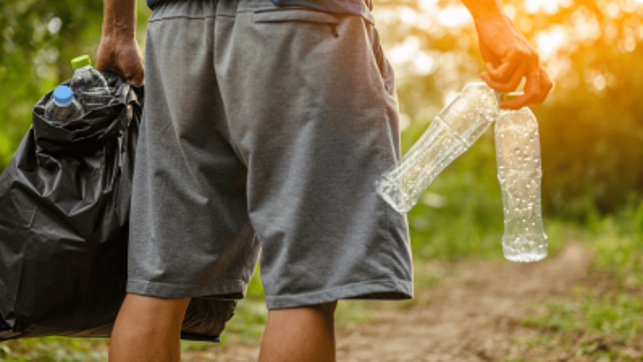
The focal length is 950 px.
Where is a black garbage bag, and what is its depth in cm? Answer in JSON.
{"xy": [67, 231], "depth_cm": 152.9}
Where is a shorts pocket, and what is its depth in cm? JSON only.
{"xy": [294, 16], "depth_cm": 132.9}
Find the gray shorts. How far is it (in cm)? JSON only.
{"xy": [265, 157], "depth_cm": 134.0}
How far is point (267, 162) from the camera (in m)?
1.34
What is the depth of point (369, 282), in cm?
129.9
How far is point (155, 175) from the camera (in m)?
1.43
